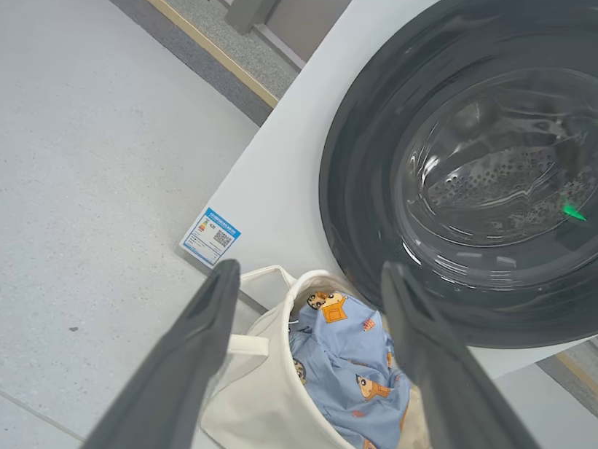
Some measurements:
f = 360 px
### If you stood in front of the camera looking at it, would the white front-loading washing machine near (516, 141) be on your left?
yes

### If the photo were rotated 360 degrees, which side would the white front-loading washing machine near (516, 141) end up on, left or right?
right

